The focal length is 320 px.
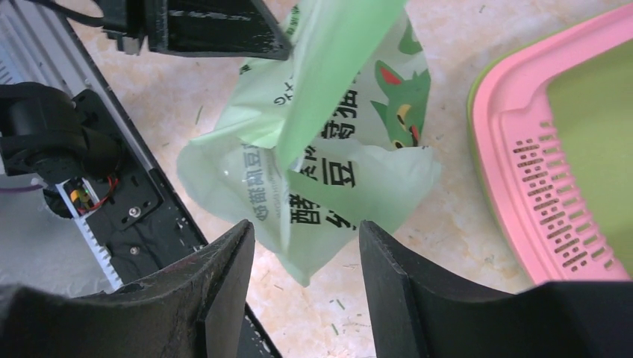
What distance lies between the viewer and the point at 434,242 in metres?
0.380

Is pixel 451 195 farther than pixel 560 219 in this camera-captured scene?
Yes

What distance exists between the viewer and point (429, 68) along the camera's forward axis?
402 millimetres

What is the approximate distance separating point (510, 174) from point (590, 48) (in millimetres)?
123

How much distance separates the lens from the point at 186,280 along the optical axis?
0.078 metres

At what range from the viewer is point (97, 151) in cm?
38.1

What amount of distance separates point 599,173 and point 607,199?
0.100 ft

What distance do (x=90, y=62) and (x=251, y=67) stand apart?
377mm

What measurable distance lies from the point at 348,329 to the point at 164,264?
244 mm

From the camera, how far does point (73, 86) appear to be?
45.7 cm

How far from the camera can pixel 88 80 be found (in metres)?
0.455

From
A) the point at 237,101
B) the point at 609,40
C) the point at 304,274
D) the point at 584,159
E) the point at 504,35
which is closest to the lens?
the point at 304,274

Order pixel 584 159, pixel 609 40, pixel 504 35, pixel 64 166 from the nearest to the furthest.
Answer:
pixel 609 40
pixel 64 166
pixel 584 159
pixel 504 35

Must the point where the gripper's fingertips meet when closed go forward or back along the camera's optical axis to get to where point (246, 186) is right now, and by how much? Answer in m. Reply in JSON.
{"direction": "forward", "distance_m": 0.051}

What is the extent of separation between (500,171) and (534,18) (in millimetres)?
240

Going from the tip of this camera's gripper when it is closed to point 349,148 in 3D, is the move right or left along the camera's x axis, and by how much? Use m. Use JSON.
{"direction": "right", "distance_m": 0.027}

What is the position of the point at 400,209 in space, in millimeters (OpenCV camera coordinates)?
(64, 22, 248)

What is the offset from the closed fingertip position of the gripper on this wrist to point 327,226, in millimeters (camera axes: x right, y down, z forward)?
(11, 8, 54)

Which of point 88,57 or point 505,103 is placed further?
point 88,57

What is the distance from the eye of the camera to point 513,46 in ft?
1.293

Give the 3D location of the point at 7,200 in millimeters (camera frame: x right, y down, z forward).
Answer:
(-429, 26, 443)

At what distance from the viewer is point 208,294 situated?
0.084 metres

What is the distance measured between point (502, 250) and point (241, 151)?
32.7 centimetres

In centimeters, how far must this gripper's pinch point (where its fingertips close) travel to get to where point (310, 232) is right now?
4.6

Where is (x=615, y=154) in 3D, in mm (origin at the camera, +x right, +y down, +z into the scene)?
(341, -30, 364)

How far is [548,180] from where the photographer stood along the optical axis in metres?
0.283
